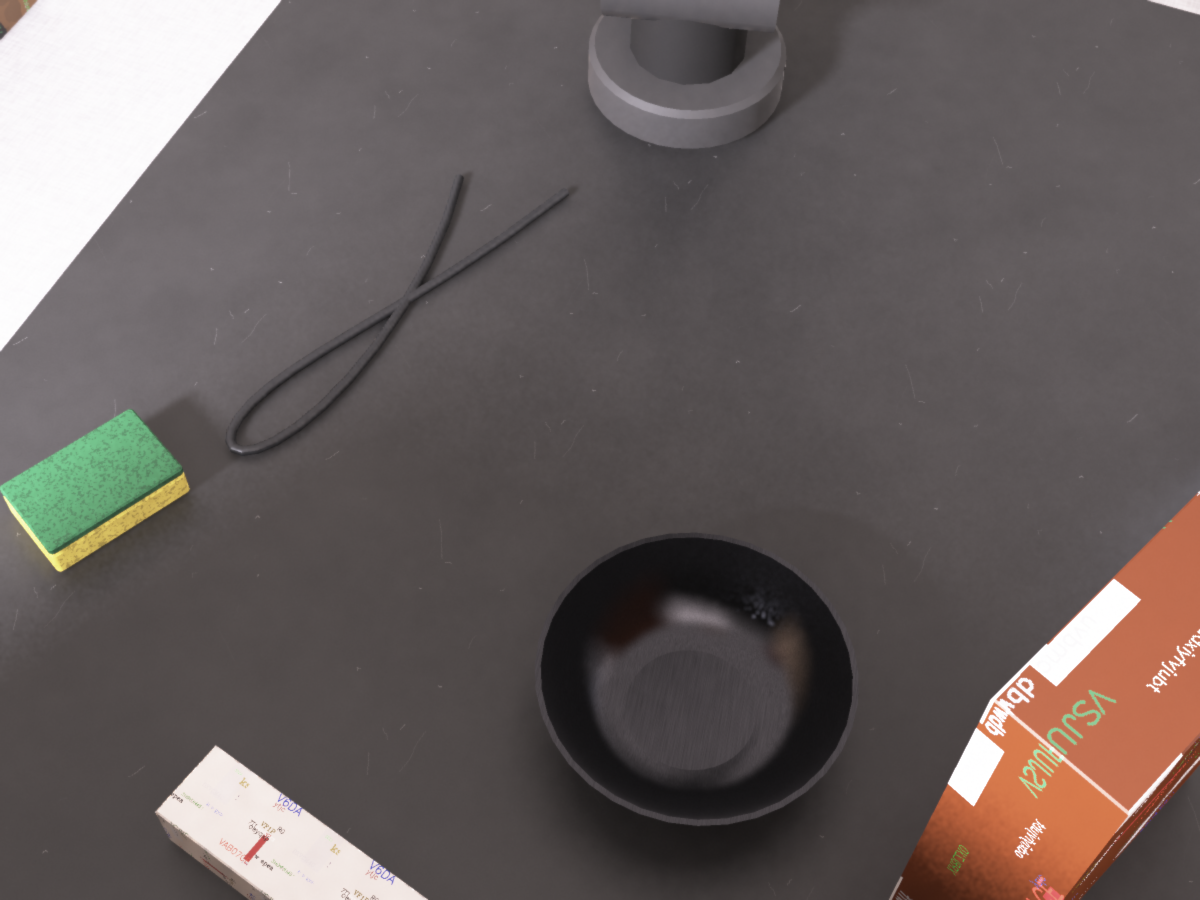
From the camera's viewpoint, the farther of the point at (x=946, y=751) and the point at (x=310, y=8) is the point at (x=310, y=8).
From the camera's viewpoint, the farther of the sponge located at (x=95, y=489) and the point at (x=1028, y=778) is the sponge located at (x=95, y=489).
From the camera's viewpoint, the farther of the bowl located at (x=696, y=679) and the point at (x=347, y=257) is the point at (x=347, y=257).
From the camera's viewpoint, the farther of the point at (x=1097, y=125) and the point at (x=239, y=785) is the point at (x=1097, y=125).
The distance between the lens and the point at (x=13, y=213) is 215.4cm.
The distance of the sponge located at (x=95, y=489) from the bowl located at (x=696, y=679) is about 34.8cm.
